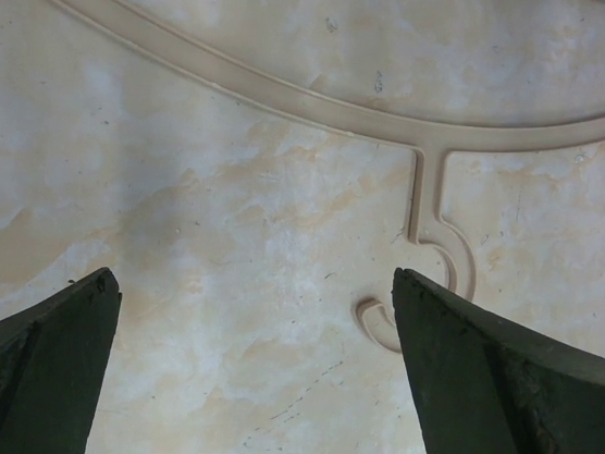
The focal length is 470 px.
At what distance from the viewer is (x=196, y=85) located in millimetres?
206

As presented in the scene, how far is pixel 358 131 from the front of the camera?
24.5 centimetres

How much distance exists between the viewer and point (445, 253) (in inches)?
10.99

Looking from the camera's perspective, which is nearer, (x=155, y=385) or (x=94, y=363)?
(x=94, y=363)

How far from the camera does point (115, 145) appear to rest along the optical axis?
0.642 feet

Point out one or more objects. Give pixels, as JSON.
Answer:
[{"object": "beige hanger", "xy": [297, 96]}]

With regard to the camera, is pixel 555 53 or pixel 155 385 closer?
pixel 155 385

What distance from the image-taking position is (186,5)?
19.9 centimetres

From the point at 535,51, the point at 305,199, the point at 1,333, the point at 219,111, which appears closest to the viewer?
the point at 1,333

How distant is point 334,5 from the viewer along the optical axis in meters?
0.228

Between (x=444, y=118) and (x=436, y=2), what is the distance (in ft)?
0.197

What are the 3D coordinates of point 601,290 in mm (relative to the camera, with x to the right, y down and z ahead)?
(203, 43, 342)

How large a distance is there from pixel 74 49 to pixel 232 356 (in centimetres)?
15.8

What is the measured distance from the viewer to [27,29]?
6.88 inches

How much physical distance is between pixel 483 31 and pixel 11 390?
10.94 inches

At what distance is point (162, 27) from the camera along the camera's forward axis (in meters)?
0.196

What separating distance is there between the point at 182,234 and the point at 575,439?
0.175m

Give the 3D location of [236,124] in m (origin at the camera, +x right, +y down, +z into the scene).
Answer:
(-0.031, -0.048, 0.217)
